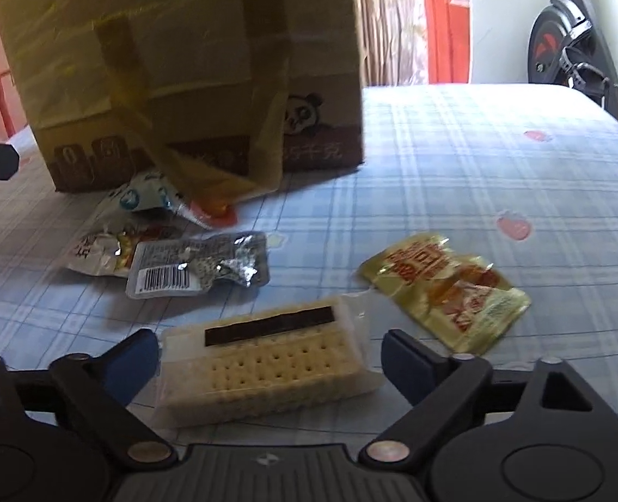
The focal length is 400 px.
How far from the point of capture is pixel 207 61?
26.4 cm

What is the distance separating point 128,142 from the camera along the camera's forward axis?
310 mm

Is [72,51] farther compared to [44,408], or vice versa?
[72,51]

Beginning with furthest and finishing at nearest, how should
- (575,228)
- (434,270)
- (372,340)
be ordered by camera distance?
(575,228) → (434,270) → (372,340)

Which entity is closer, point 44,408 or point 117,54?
point 44,408

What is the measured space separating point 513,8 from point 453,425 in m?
1.82

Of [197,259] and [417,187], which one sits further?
[417,187]

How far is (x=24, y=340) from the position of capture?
212mm

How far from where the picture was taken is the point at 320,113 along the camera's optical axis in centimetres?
29.4

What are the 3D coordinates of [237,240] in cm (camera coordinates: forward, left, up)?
(25.7, 4.5, 0.6)

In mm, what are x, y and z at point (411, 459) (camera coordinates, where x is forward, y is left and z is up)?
(57, -17, -33)

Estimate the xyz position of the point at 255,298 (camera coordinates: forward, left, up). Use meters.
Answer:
(0.229, 0.030, -0.027)

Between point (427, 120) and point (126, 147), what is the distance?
0.29m

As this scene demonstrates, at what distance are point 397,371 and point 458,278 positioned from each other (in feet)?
0.38

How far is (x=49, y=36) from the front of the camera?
0.24m

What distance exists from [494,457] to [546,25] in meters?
1.60

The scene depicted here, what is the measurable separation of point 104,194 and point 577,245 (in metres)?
0.39

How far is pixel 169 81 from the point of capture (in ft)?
0.89

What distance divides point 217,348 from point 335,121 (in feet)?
0.64

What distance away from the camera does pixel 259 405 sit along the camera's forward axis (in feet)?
0.54

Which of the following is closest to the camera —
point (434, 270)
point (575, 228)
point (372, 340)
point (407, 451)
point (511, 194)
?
point (407, 451)

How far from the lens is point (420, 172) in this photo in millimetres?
314

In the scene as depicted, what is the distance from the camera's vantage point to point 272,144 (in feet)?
0.93
